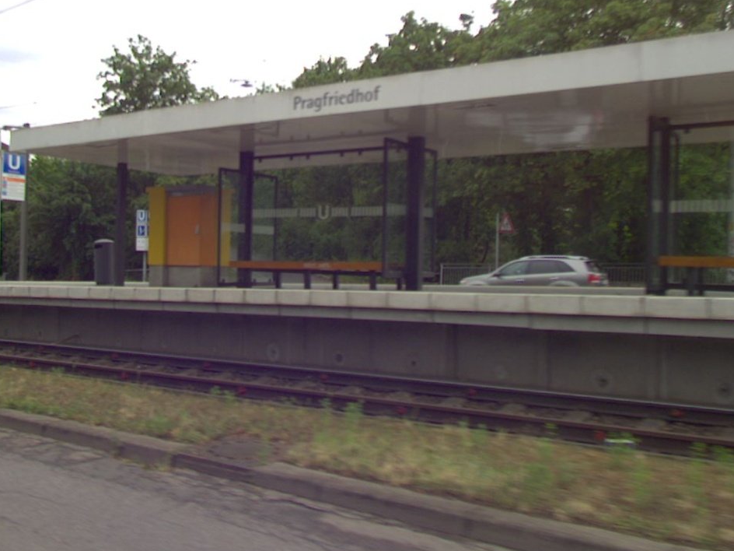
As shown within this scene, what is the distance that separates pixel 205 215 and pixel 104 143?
8.23ft

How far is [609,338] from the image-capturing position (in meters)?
9.39

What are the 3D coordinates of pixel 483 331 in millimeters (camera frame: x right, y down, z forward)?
(1421, 672, 10135)

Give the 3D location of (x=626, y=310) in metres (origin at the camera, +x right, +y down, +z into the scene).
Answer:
(2.64, 0.35, 8.58)

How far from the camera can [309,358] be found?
37.8ft

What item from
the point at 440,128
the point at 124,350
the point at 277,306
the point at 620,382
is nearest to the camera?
the point at 620,382

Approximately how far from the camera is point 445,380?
34.0ft

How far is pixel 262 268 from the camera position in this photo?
13.8 m

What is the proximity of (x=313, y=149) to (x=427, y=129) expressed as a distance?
112 inches

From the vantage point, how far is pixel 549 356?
972cm

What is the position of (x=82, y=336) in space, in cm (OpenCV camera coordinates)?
(-539, 113, 1416)

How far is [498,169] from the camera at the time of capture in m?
32.3

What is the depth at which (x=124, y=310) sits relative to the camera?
498 inches

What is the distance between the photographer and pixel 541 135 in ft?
40.9

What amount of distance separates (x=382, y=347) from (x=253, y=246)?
458 centimetres

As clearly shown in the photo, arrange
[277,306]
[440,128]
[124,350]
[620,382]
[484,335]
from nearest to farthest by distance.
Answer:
1. [620,382]
2. [484,335]
3. [277,306]
4. [440,128]
5. [124,350]

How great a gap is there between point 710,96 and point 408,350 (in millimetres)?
5062

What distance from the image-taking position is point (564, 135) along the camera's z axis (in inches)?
492

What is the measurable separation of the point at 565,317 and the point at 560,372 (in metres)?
0.98

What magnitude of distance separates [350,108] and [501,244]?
20017 millimetres

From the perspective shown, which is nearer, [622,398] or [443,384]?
[622,398]

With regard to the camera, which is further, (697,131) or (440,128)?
(440,128)

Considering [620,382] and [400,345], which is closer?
[620,382]
